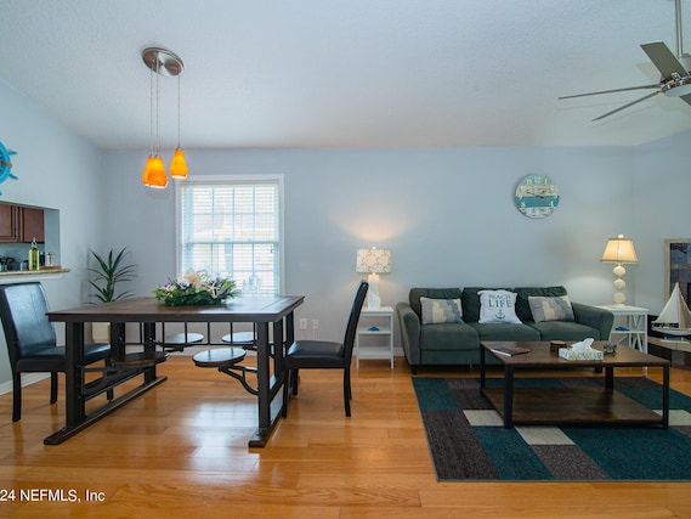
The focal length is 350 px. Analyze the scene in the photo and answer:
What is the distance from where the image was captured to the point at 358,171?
415cm

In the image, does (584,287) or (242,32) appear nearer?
(242,32)

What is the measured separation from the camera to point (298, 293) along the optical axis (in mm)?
4195

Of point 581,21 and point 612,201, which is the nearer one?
point 581,21

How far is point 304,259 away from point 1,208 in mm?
3257

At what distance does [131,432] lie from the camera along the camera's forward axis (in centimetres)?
238

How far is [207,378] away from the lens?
3.41 meters

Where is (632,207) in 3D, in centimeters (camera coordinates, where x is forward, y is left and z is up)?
(400, -338, 61)

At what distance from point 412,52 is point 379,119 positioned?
94cm

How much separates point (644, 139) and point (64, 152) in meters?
6.27

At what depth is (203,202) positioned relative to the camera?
4297mm

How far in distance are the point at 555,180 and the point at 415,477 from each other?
3691 mm

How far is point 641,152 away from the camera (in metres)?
3.93

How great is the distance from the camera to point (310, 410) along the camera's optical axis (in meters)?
2.66

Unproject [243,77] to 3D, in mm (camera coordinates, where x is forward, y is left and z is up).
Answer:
(3001, 853, 1535)

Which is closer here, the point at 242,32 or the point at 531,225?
the point at 242,32

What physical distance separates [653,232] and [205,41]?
4888 mm

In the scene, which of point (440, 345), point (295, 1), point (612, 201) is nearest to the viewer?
point (295, 1)

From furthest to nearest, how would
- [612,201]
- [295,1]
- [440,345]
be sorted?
1. [612,201]
2. [440,345]
3. [295,1]

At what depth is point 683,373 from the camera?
10.7 feet

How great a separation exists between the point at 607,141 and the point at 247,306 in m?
4.28

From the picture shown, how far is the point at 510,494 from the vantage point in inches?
65.6

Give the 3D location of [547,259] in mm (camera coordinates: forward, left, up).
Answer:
(4049, -2381, 1)
